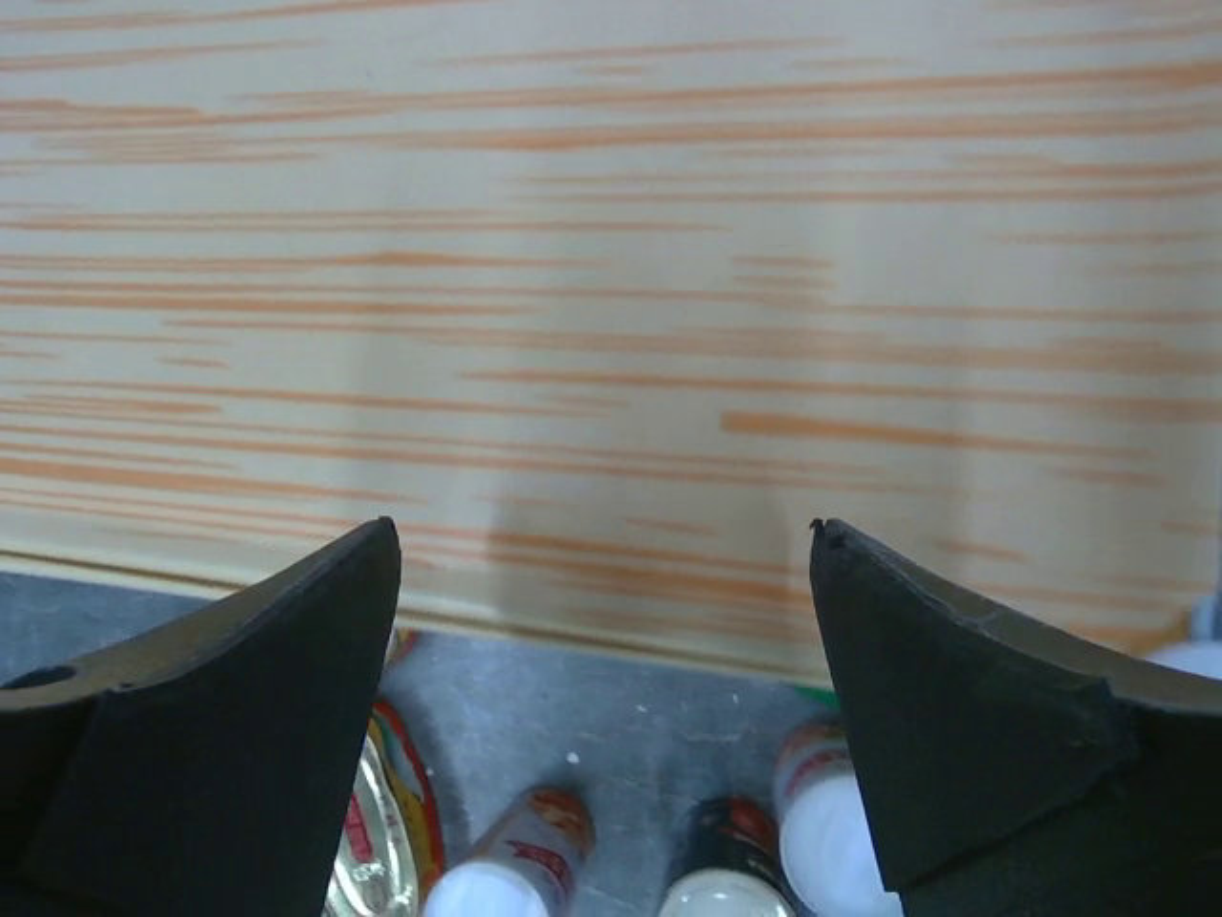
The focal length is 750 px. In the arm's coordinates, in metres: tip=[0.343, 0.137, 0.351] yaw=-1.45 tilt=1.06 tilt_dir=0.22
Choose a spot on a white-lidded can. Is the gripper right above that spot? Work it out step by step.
White-lidded can: at (829, 864)
Spot straight below the gripper: (621, 550)
Gap right in the picture ≈ 0.062 m
Gap up in the picture ≈ -0.133 m
Picture right, in the arm's axes = (cos(yaw), sin(yaw)) = (cos(-1.45), sin(-1.45)) = (0.121, -0.993)
Picture up, in the arm's axes = (-sin(yaw), cos(yaw)) = (0.993, 0.121)
Move = gap right × picture right + gap up × picture up = 0.062 × (0.121, -0.993) + (-0.133) × (0.993, 0.121) = (-0.125, -0.078) m
Goal = tip + move = (0.343, 0.137) + (-0.125, -0.078) = (0.218, 0.059) m
Length of the move = √((-0.125)² + (-0.078)²) = 0.147 m
Lined up (within 0.02 m)? 0.147 ≥ 0.02, so no
